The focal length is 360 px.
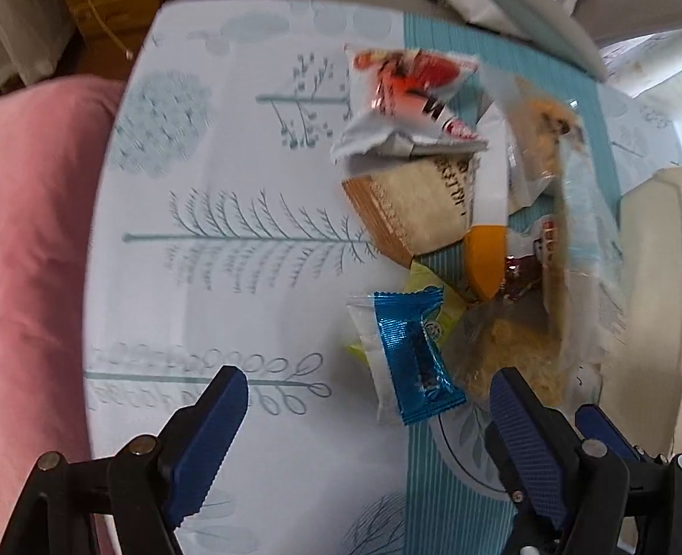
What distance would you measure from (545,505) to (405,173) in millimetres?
199

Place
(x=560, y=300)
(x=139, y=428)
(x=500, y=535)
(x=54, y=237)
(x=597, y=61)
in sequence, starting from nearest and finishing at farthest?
(x=560, y=300) → (x=139, y=428) → (x=500, y=535) → (x=597, y=61) → (x=54, y=237)

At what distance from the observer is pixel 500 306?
21.7 centimetres

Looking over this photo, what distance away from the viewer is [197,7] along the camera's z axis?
23.1cm

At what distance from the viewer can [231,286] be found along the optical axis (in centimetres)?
20.9

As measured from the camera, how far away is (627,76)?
0.375 m

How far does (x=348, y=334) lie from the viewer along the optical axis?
21.6cm

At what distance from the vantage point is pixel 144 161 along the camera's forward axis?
0.209 m

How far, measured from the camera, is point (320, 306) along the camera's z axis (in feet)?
0.707

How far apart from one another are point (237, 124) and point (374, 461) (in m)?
0.236

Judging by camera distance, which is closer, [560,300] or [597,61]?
[560,300]

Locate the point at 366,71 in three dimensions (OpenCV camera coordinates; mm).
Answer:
(14, -123, 192)

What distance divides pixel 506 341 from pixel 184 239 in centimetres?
20.5

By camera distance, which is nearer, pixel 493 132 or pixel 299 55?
pixel 493 132

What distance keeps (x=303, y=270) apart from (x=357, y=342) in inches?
2.11

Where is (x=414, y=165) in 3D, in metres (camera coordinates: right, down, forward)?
(0.047, -0.072, 0.224)

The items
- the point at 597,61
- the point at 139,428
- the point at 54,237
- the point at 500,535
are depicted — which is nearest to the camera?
the point at 139,428

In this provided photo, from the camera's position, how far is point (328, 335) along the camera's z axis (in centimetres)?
21.4

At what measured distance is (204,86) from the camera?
22.3 cm

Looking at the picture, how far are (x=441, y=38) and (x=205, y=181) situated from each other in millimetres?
235

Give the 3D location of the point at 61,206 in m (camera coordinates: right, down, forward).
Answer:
(-0.334, -0.082, 0.332)

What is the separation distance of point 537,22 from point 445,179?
0.693 ft
